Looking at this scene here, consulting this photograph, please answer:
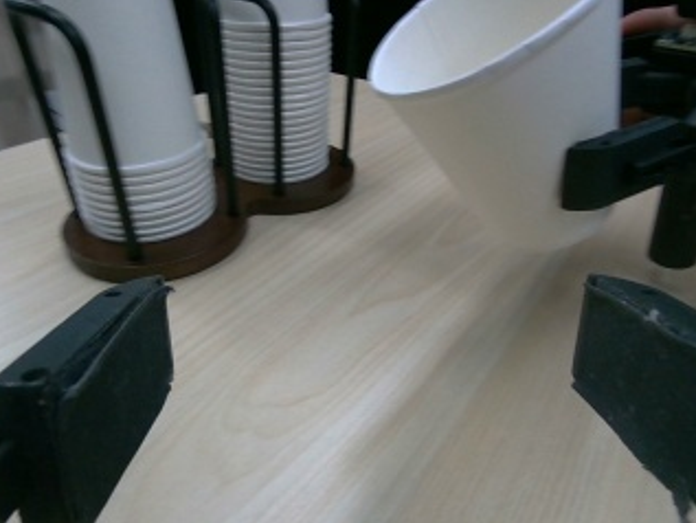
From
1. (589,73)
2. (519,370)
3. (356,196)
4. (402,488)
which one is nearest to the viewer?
(589,73)

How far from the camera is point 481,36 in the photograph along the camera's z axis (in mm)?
183

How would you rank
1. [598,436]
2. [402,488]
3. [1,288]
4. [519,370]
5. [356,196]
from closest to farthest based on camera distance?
[402,488]
[598,436]
[519,370]
[1,288]
[356,196]

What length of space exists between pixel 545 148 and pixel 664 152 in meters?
0.043

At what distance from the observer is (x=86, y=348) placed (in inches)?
2.55

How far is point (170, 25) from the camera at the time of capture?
221 millimetres

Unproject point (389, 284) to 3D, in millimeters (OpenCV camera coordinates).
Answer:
(22, 12, 257)

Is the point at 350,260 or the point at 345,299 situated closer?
the point at 345,299

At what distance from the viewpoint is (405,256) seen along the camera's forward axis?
0.918 ft

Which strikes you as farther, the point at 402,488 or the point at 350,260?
the point at 350,260

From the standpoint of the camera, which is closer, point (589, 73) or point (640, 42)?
point (589, 73)

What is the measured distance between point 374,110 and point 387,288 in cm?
28.7

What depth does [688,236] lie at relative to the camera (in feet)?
0.753

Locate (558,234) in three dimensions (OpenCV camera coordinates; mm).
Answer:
(80, -10, 182)

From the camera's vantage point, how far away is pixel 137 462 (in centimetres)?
16.5

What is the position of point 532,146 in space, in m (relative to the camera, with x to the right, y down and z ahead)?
(0.058, -0.036, 0.150)

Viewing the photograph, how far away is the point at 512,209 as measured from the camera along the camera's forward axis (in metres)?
0.174

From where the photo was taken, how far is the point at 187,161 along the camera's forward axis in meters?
0.247

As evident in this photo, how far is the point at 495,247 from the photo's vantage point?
0.294 m

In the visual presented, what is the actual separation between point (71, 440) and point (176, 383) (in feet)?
0.473

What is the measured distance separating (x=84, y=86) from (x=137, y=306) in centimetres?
15.4

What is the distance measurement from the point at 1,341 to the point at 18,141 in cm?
171.8

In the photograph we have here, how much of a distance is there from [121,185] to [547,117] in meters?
0.181
